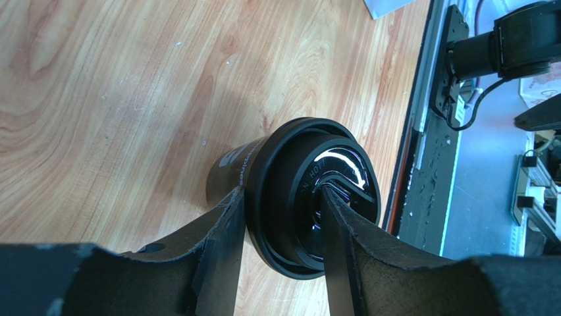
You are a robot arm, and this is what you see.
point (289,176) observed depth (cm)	12.8
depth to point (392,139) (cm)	37.5
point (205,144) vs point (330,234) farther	point (205,144)
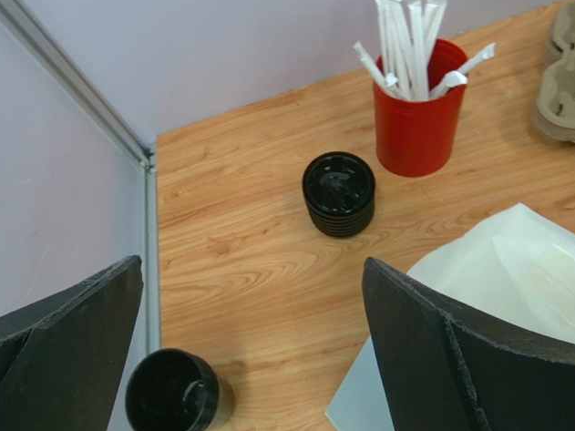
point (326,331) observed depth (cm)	50.3
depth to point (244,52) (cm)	62.8
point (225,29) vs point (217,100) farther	point (217,100)
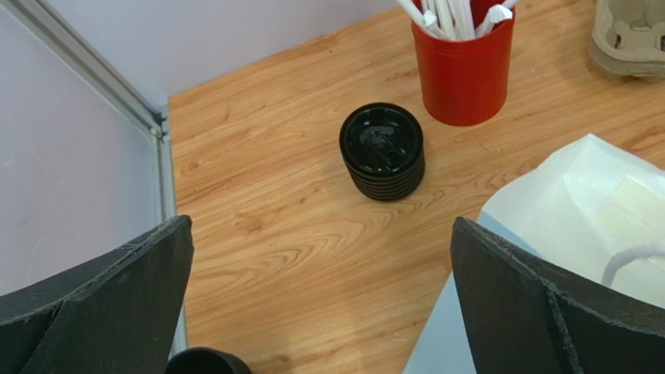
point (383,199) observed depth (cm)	54.3
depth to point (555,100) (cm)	56.3
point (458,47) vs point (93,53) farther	point (93,53)
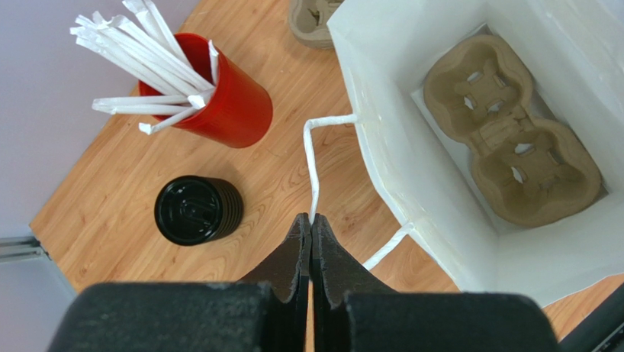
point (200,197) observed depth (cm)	42.6
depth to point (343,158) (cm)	46.3
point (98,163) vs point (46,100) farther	point (98,163)
